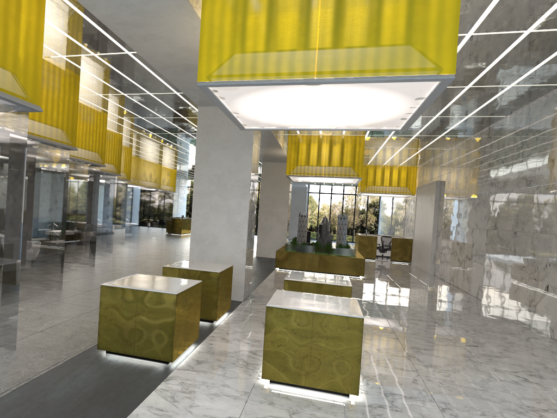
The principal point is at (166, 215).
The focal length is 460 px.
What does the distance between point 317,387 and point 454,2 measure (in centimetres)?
505

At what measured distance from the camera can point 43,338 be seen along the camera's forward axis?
817cm

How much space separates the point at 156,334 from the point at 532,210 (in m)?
11.1

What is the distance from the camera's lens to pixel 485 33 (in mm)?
8320

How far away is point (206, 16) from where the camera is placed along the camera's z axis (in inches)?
247

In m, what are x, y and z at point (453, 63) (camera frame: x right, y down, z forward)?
(3.30, -1.74, 5.32)

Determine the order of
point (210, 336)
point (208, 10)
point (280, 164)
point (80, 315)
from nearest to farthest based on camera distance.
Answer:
point (208, 10) < point (210, 336) < point (80, 315) < point (280, 164)

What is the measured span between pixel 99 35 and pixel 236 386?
7.21 m

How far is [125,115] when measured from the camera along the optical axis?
17988 millimetres

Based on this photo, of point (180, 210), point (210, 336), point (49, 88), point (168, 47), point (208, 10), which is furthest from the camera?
point (180, 210)

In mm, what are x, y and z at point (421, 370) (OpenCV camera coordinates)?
(4242, 2575, 7723)

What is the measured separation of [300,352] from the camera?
643cm

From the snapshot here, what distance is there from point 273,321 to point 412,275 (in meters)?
18.4

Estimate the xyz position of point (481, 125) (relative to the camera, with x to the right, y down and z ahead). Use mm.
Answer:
(10789, -3071, 15835)

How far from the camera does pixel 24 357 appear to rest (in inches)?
281

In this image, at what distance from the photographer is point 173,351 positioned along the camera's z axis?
7070 mm

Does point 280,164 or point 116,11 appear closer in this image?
point 116,11

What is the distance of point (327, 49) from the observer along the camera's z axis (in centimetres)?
576

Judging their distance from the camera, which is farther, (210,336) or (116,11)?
(210,336)

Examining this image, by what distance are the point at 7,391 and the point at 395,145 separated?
20.3m

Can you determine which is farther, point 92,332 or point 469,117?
point 469,117

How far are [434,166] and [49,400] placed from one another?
2424 centimetres

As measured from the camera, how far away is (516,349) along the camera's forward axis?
31.1 feet
